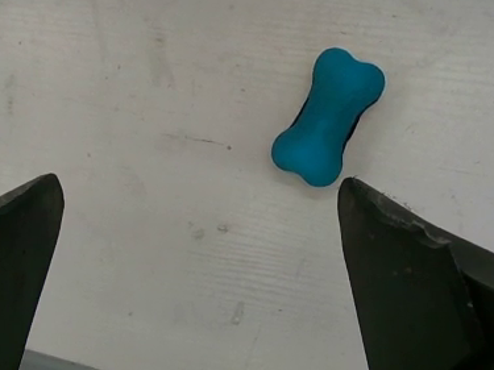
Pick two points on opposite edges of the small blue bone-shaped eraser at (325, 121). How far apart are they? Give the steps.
True span ≈ 6.9 cm
Edge pixels: (298, 175), (357, 60)
Apparent span = √((357 - 298)² + (175 - 60)²) = 129 px
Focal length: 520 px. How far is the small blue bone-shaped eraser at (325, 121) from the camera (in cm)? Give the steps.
Distance = focal length × true span / apparent span = 520 × 6.9 / 129 = 27.8 cm
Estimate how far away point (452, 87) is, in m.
0.284
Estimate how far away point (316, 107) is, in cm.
27.8
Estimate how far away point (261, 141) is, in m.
0.305
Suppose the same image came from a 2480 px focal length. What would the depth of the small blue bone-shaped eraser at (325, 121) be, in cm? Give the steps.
Distance = focal length × true span / apparent span = 2480 × 6.9 / 129 = 132.7 cm
